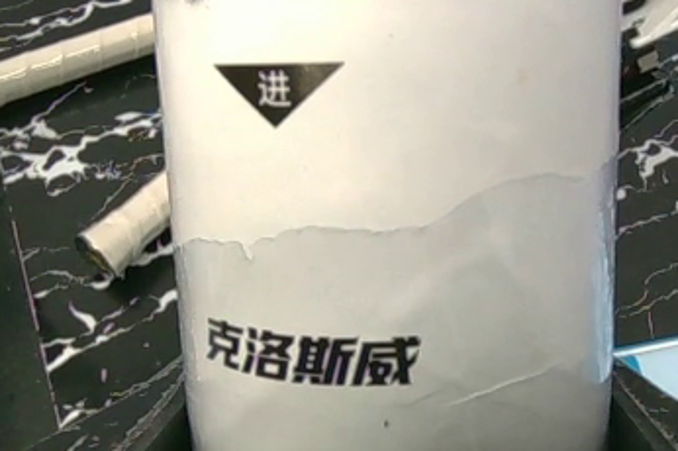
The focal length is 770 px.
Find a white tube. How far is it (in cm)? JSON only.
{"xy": [390, 173], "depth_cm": 7.5}
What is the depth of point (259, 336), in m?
0.082
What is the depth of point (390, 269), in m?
0.078
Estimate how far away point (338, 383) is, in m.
0.081
